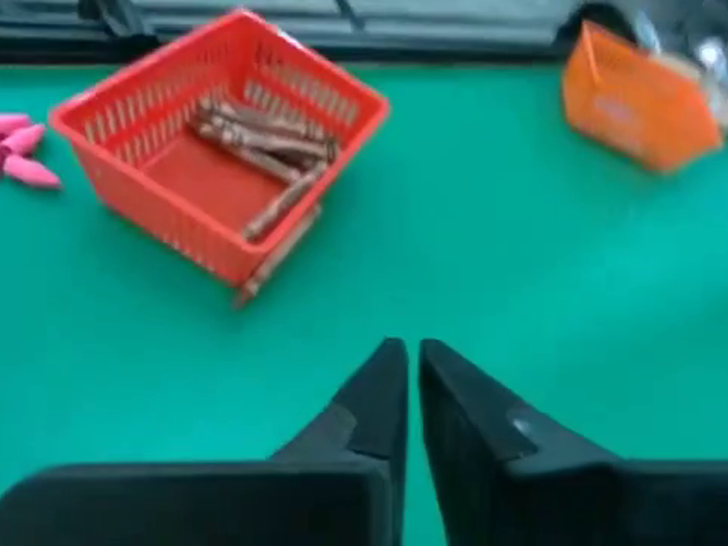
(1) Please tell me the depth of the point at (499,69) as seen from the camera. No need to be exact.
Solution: 0.50 m
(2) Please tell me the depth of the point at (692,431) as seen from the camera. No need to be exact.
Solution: 0.32 m
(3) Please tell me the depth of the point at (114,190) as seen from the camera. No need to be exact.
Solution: 0.22 m
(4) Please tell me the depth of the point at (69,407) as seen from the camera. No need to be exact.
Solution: 0.20 m
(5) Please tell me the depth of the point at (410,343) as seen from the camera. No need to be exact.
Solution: 0.28 m
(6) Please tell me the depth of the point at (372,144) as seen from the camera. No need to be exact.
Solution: 0.36 m
